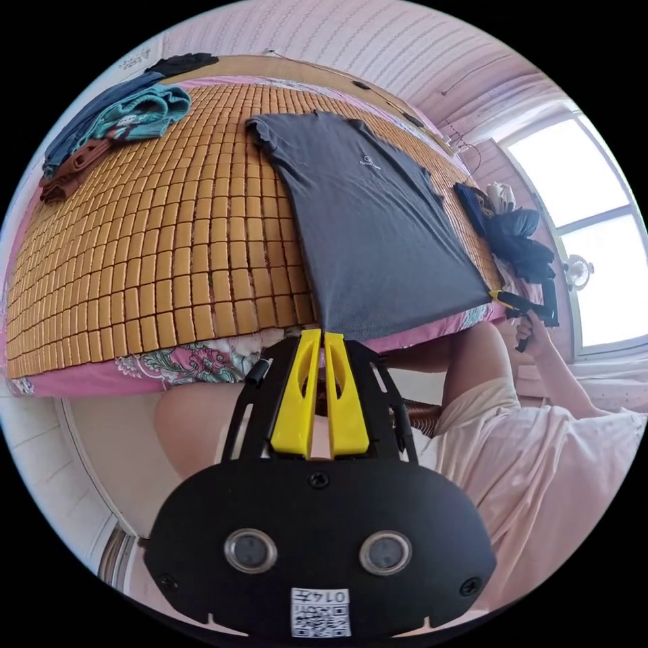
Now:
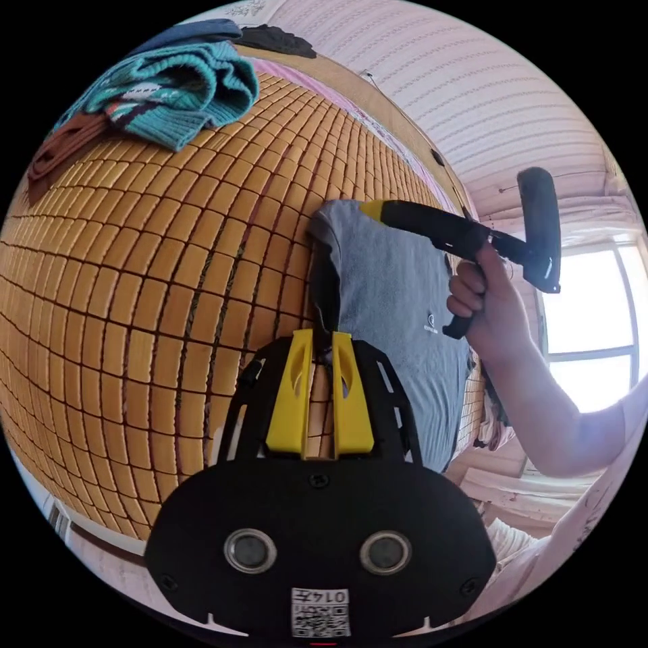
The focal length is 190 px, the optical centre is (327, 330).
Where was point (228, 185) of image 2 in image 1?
[193, 136]
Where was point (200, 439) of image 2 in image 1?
[191, 223]
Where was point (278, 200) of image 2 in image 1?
[221, 132]
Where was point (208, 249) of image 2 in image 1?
[190, 156]
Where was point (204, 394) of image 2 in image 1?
[194, 200]
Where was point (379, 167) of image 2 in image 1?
[290, 102]
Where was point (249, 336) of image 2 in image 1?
[217, 174]
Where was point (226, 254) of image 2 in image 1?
[200, 155]
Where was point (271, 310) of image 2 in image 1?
[228, 164]
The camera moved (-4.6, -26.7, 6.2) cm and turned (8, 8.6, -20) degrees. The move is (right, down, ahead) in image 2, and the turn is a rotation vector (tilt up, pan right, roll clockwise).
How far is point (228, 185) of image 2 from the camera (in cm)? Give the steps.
Match in image 1: (193, 136)
Lens distortion: too large to triangulate
Estimated depth ≈ 14.7 cm
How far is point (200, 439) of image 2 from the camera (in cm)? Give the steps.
Match in image 1: (191, 223)
Lens distortion: too large to triangulate
Estimated depth ≈ 12.4 cm
